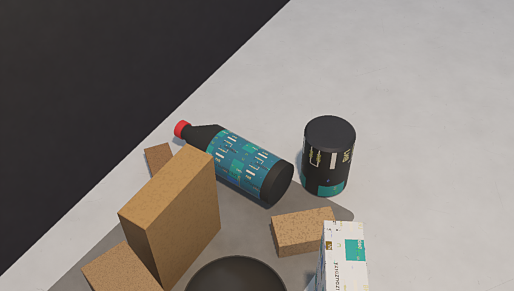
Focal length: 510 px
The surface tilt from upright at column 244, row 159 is 67 degrees.
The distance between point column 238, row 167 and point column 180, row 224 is 15.4 centimeters.
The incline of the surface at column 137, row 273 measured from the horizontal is 0 degrees.
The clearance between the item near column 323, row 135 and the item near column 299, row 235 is 3.6 centimeters.
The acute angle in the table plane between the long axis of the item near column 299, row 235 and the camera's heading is 79 degrees.
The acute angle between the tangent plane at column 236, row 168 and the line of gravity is 38 degrees.
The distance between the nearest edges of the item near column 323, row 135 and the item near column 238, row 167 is 1.2 centimeters.
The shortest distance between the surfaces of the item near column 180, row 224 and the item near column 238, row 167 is 6.1 centimeters.
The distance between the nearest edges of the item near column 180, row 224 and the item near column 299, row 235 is 7.2 centimeters.
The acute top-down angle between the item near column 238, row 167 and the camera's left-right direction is 36 degrees.
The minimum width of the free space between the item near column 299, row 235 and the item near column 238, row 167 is 2.6 centimeters.
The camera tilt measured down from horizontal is 48 degrees.
